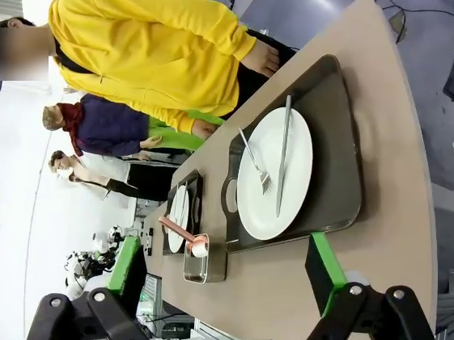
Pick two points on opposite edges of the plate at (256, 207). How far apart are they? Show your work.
Physical span: about 21.1 cm
Edge pixels: (260, 239), (283, 134)
Apparent span = sqrt((283 - 260)^2 + (239 - 134)^2) = 107 px
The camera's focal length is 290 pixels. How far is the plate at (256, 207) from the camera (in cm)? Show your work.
Depth = focal length * physical span / apparent span = 290 * 21.1 / 107 = 57.2 cm
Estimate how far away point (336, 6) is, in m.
1.758
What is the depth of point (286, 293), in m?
0.470
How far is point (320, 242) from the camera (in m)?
0.124
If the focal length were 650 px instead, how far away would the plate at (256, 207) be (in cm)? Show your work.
Depth = focal length * physical span / apparent span = 650 * 21.1 / 107 = 128.2 cm
